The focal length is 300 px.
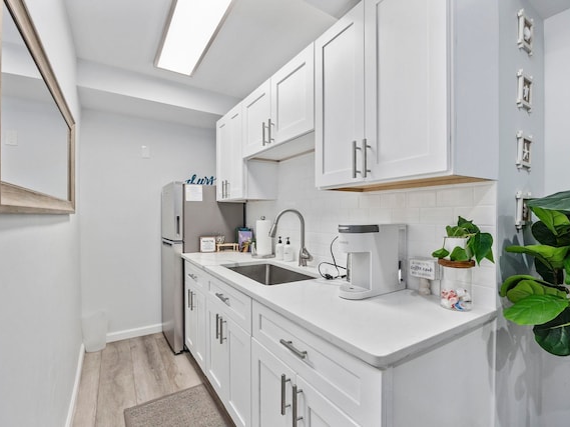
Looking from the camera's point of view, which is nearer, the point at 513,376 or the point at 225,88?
the point at 513,376

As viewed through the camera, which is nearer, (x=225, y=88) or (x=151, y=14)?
(x=151, y=14)

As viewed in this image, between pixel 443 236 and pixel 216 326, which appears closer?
pixel 443 236

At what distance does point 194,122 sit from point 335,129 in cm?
226

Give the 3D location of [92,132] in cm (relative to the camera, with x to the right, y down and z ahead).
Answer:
(-187, -79, 294)

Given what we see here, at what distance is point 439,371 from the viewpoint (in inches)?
38.0

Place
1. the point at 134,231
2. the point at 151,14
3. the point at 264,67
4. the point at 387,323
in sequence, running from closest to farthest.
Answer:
the point at 387,323, the point at 151,14, the point at 264,67, the point at 134,231

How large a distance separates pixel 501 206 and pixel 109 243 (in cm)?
323

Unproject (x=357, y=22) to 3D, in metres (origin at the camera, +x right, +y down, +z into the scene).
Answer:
(0.33, -0.87, 1.35)

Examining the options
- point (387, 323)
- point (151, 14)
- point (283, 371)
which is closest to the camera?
point (387, 323)

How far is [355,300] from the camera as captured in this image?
1300mm

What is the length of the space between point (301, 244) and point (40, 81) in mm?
1649

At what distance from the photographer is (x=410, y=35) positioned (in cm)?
113

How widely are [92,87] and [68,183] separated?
113 centimetres

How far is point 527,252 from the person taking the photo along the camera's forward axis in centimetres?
105

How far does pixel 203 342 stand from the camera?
7.20ft

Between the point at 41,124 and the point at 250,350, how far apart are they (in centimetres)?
132

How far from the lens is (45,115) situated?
48.0 inches

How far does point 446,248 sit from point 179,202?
89.2 inches

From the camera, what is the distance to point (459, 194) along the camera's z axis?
4.26 ft

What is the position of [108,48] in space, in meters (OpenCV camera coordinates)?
(-1.33, -1.25, 2.27)

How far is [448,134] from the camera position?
1.02 metres

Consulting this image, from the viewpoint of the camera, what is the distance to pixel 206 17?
1.80 meters
